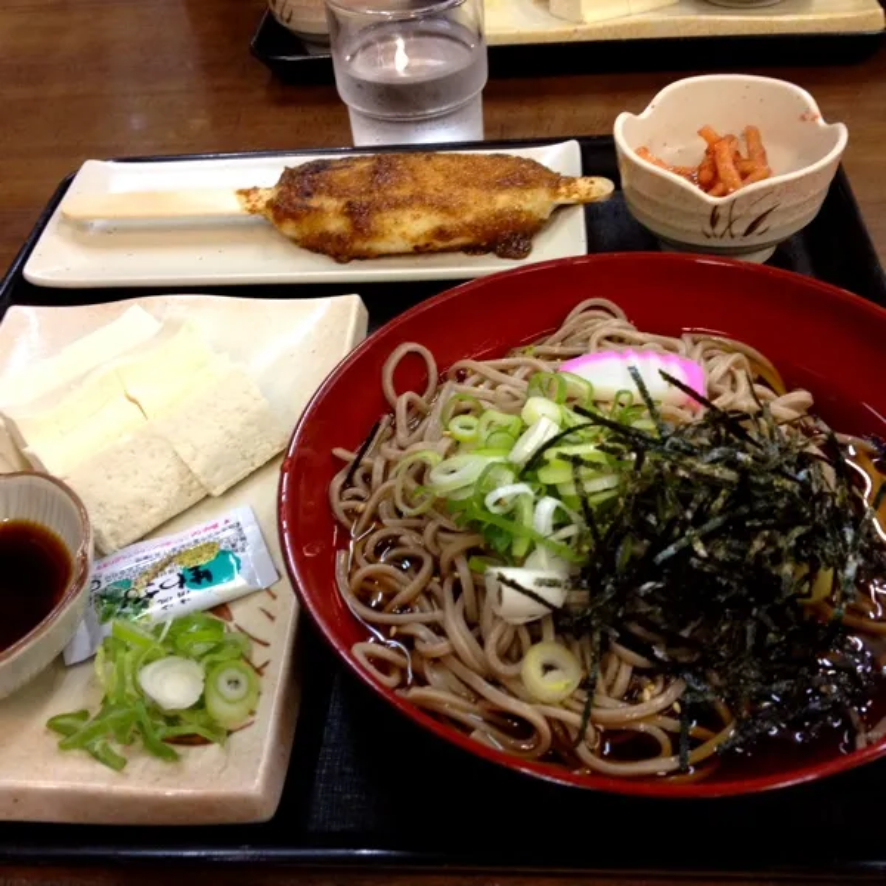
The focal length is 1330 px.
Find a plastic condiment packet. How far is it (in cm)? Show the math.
Location: (174, 578)
Edges: (65, 647), (263, 539)
Size in pixels = √((263 − 65)² + (647 − 539)²) = 226 px
Real size ≈ 6.9 cm
Depth = focal length × real size / size in pixels = 1330 × 6.9 / 226 = 40.6 cm
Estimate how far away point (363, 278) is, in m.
0.50
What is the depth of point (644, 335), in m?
0.43
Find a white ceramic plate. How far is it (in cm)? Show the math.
Location: (251, 235)
Edges: (34, 248), (584, 226)
Size in pixels = √((584 − 34)² + (248 − 226)²) = 550 px
Real size ≈ 21.7 cm
Depth = focal length × real size / size in pixels = 1330 × 21.7 / 550 = 52.5 cm
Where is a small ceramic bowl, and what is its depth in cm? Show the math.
Location: (750, 204)
Edges: (623, 174), (845, 148)
Size in pixels = √((845 − 623)² + (174 − 148)²) = 224 px
Real size ≈ 8.0 cm
Depth = focal length × real size / size in pixels = 1330 × 8.0 / 224 = 47.5 cm
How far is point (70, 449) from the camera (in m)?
0.42
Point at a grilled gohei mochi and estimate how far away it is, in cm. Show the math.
Location: (418, 203)
Edges: (250, 208), (610, 194)
Size in pixels = √((610 − 250)² + (208 − 194)²) = 360 px
Real size ≈ 13.7 cm
Depth = focal length × real size / size in pixels = 1330 × 13.7 / 360 = 50.6 cm
